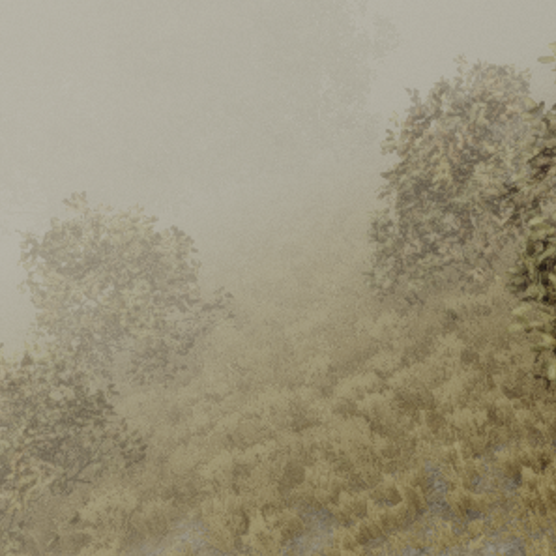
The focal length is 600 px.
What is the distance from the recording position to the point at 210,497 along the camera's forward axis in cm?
786

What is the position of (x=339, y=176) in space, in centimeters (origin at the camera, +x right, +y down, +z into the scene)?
(315, -491, 2886)

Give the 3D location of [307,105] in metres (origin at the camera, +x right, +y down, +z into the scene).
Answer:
(1.68, -8.63, 30.02)

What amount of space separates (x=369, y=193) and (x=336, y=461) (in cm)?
1522

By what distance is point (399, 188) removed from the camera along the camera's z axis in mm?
9310

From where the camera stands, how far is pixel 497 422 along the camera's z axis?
253 inches

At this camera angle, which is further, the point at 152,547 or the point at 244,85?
the point at 244,85

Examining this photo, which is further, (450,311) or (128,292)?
(128,292)

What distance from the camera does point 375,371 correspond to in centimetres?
877

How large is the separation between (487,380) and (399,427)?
1.44m

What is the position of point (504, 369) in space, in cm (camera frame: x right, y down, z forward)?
(279, 112, 700)

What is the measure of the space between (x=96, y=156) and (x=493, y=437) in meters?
32.1

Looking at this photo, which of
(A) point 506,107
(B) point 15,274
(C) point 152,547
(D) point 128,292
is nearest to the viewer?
(C) point 152,547

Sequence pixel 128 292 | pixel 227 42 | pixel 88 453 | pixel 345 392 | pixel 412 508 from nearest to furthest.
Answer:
pixel 412 508, pixel 345 392, pixel 88 453, pixel 128 292, pixel 227 42

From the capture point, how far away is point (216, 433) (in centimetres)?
836

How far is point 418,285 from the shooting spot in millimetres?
10388

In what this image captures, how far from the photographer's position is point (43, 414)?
9.53 m

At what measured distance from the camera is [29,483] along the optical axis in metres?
7.96

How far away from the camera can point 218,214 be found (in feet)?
111

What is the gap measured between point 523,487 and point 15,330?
1973cm

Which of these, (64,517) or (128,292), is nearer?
(64,517)

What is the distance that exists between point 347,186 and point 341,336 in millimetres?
17262

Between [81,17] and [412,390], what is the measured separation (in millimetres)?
33838
